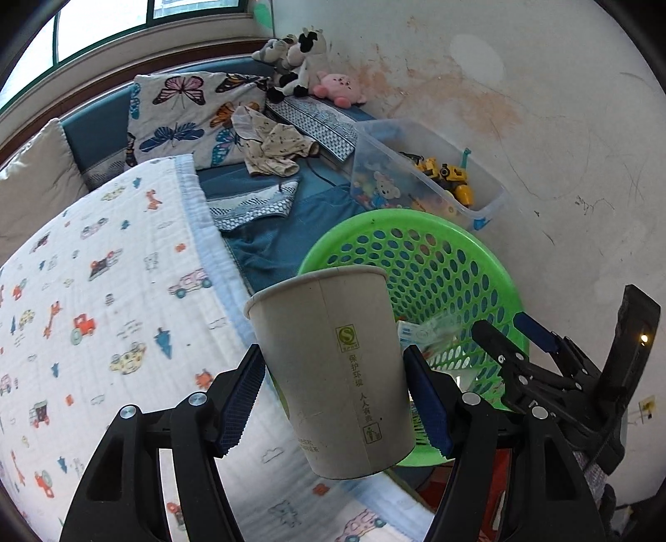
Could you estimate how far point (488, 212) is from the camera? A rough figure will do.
21 in
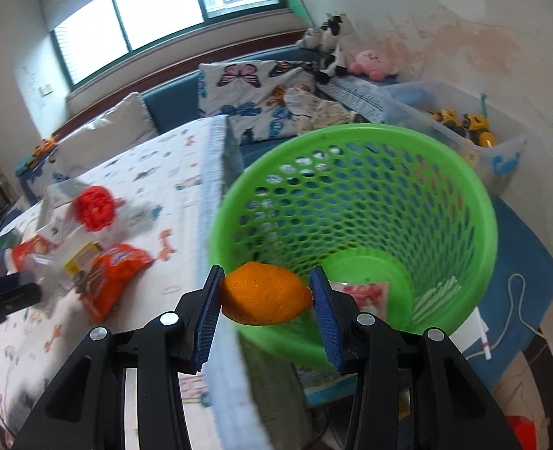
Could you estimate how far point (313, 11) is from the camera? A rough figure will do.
44 in
